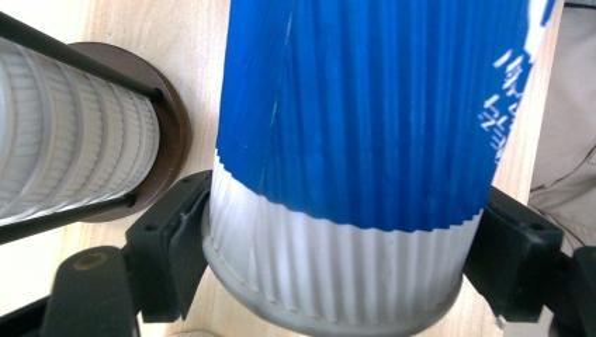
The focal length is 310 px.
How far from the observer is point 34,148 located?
0.099m

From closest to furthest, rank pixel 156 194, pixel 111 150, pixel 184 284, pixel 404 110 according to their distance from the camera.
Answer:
pixel 404 110
pixel 184 284
pixel 111 150
pixel 156 194

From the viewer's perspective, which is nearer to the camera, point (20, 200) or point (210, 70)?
point (20, 200)

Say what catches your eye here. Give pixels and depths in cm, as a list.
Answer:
- cup (364, 141): 4.8 cm

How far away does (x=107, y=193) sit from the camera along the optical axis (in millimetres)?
155

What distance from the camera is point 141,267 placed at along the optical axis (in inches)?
2.46

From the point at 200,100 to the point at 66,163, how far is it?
0.090 metres

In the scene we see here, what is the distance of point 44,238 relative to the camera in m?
0.194

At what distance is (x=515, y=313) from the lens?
0.060 metres

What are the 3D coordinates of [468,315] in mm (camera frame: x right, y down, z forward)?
(111, 95, 197)

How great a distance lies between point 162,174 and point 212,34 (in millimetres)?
93

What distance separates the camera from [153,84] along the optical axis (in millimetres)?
178

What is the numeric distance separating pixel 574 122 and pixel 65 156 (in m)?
0.367

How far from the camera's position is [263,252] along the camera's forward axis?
0.058 m

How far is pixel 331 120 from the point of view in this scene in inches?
1.88

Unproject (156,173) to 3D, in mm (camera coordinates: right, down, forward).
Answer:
(-85, 3, 181)

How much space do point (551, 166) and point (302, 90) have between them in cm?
34.2

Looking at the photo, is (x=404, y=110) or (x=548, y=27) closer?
(x=404, y=110)
